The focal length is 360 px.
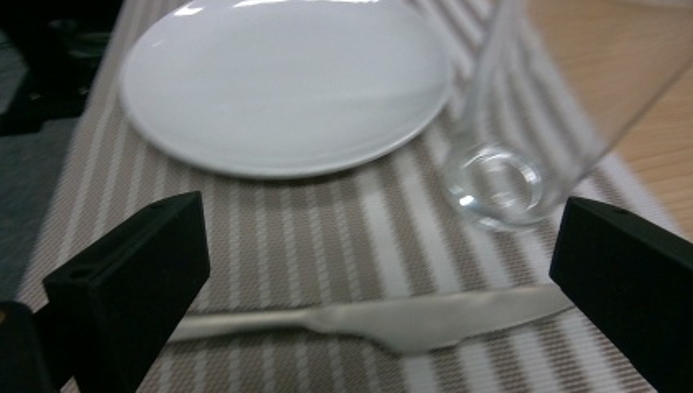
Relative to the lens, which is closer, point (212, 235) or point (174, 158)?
point (212, 235)

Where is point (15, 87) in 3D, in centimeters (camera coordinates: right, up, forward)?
(-110.0, 36.0, 117.8)

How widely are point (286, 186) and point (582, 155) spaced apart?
13.4 cm

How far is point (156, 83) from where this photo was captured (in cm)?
22.5

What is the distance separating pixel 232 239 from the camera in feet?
0.565

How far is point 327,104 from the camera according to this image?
0.734 feet

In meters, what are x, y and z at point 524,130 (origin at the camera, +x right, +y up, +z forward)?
(0.067, 0.025, 0.133)

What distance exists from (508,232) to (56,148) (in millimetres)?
1345

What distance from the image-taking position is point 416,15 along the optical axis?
0.255m

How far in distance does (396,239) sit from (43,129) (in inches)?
55.47

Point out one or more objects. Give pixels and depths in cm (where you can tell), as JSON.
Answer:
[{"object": "knife", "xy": [385, 314], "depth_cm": 14.7}, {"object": "empty glass", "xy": [498, 175]}, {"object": "white plate", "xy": [284, 79], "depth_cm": 23.9}]

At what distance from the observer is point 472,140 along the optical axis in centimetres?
15.2

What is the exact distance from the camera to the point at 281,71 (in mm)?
243

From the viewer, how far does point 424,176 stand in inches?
7.65

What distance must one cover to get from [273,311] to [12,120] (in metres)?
1.488

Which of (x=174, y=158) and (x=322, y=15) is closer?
(x=174, y=158)

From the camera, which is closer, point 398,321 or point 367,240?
point 398,321

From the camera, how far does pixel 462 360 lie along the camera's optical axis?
0.462 feet
